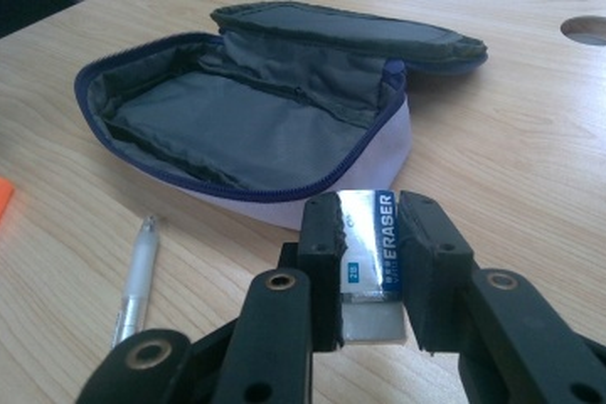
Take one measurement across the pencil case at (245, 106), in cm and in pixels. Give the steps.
Physical size ≈ 21.5 cm
Edges: (77, 78), (409, 134)
Apparent size = √((409 - 77)² + (134 - 78)²) = 337 px
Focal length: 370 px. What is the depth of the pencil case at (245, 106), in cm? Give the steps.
Distance from the camera = focal length × physical size / apparent size = 370 × 21.5 / 337 = 23.6 cm
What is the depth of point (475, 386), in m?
0.069
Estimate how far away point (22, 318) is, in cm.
18.3
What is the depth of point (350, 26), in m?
0.277
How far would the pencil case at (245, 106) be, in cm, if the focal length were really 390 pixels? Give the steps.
Distance from the camera = focal length × physical size / apparent size = 390 × 21.5 / 337 = 24.9 cm
